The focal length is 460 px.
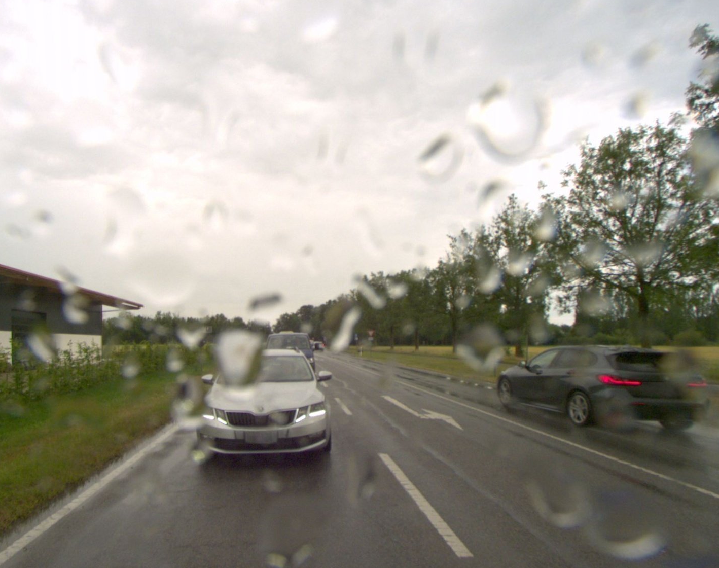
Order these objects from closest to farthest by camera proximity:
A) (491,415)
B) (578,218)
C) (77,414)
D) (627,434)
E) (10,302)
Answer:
(627,434) < (491,415) < (77,414) < (578,218) < (10,302)

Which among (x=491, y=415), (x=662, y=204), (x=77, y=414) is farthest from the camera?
(x=662, y=204)

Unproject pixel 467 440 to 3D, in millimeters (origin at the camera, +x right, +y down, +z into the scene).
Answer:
(1664, 2530, 7466)

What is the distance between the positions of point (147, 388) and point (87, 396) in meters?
4.13

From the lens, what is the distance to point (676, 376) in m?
6.91

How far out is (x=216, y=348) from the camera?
47.1 metres

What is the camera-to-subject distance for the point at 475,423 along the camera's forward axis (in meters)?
9.12

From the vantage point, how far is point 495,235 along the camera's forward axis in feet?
128

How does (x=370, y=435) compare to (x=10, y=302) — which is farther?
(x=10, y=302)

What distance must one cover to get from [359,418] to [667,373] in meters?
5.13

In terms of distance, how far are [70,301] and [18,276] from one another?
62.1 feet

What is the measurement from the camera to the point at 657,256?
24.3 m

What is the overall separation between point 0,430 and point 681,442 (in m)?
12.5

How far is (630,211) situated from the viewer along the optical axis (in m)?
25.1

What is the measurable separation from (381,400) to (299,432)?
7149mm

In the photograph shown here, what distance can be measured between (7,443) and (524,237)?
35210 millimetres

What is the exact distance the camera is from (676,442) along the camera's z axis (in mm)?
6493

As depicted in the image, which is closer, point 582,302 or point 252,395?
point 252,395

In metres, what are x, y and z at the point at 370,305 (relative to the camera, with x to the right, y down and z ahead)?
(1.15, 3.93, 78.36)

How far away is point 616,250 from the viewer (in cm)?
2693

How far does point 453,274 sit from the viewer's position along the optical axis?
54.0m

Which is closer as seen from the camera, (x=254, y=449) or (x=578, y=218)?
(x=254, y=449)

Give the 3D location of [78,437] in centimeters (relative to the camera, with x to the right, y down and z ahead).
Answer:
(-541, 291, 781)
